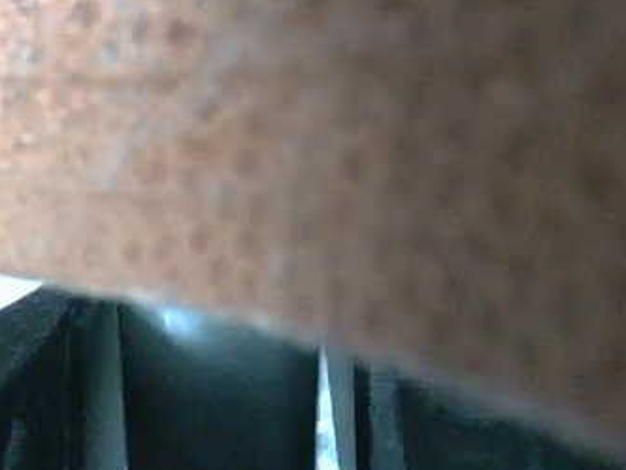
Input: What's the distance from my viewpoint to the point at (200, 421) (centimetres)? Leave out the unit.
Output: 9.5
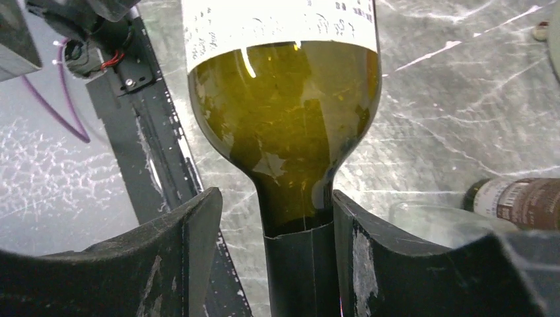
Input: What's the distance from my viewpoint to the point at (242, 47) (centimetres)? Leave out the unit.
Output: 9.8
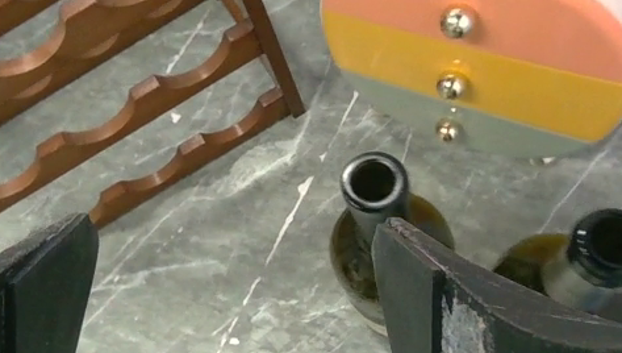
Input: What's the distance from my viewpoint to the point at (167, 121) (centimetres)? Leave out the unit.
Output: 64.2
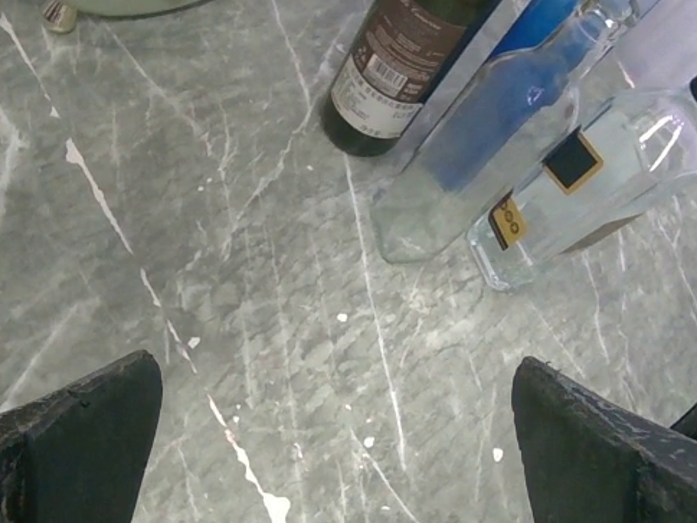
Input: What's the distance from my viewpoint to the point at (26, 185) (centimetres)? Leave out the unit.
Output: 43.4
